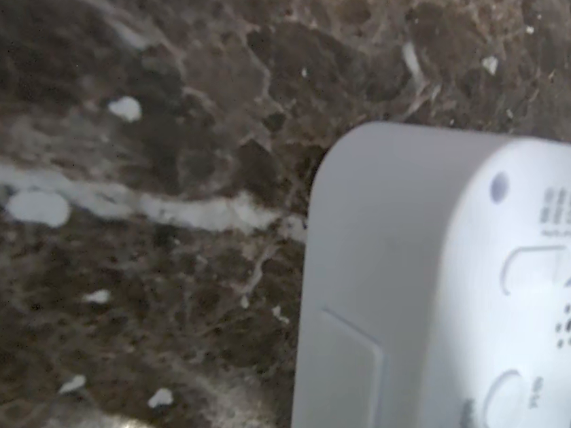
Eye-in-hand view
Estimate the distance from the camera to the spot at (336, 415). No need to be exact. Say it as you would aloud.
Answer:
eight centimetres
which is nearer, the spot at (470, 204) or the spot at (315, 339)
Answer:
the spot at (470, 204)
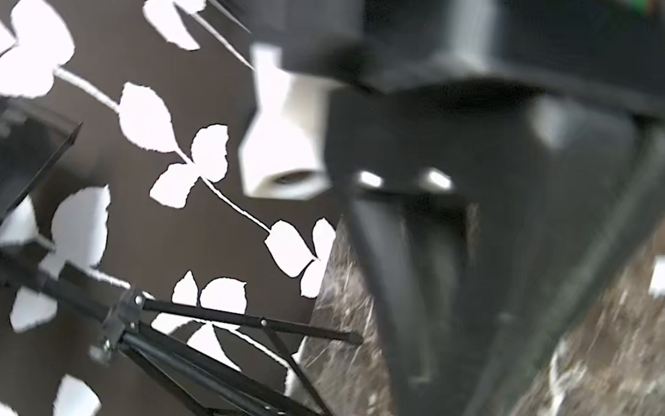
Estimate the distance from the camera to the spot at (132, 32). No need to be exact. Say it as you would aloud.
Answer:
sixty-seven centimetres
which is nearer, the spot at (563, 226) or the spot at (586, 361)
Answer:
the spot at (563, 226)
